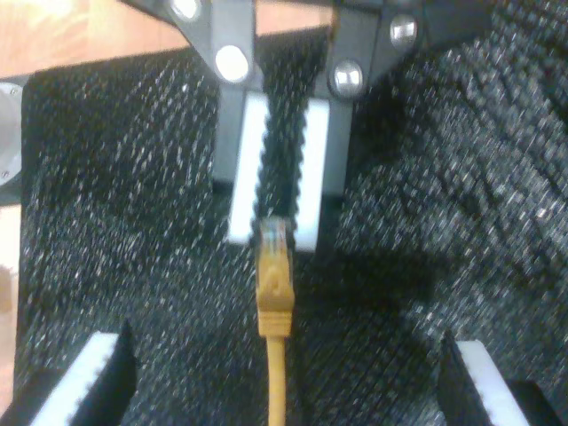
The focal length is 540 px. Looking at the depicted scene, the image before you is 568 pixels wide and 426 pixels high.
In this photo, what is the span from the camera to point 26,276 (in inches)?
18.28

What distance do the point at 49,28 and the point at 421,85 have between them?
45.3 cm

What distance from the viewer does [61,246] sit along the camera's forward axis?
46.4cm

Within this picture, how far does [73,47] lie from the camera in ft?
2.062

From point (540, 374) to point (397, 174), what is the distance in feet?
0.579

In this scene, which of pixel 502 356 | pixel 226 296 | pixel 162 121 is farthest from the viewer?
pixel 162 121

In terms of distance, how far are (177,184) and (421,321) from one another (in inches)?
8.82

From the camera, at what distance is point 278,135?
1.474 feet

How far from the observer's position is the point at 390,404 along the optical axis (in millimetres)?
388

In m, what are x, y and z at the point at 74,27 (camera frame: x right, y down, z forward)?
(-0.251, -0.213, 0.634)

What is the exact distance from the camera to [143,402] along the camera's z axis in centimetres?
41.5

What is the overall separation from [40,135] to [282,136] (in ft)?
0.739

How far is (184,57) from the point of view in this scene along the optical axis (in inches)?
18.90

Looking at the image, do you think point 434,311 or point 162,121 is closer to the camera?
point 434,311

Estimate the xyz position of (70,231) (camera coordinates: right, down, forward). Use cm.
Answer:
(-18.8, 1.7, 46.5)

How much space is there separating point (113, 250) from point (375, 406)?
9.58 inches

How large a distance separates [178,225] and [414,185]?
194 mm

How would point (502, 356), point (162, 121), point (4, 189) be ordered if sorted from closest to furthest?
point (502, 356) → point (162, 121) → point (4, 189)

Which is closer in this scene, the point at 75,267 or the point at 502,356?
the point at 502,356

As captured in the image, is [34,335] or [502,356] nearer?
[502,356]

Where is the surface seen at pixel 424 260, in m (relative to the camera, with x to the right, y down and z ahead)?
(0.102, 0.038, 0.414)

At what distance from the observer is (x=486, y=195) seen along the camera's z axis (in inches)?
16.45

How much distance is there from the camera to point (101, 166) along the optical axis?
0.473 metres
